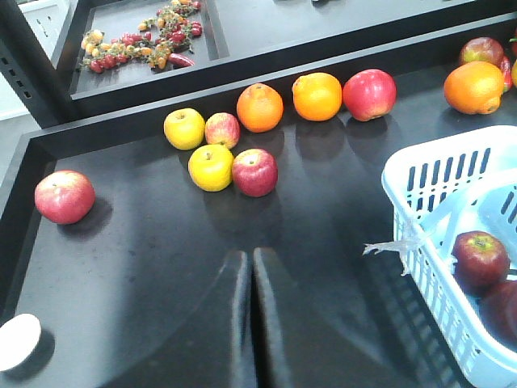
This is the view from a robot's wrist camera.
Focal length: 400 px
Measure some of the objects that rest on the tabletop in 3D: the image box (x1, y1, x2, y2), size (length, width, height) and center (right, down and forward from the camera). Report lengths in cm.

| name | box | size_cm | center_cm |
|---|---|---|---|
| yellow apple | [188, 144, 233, 192] | [7.7, 6.2, 6.3] | [-7.7, -3.5, 69.0] |

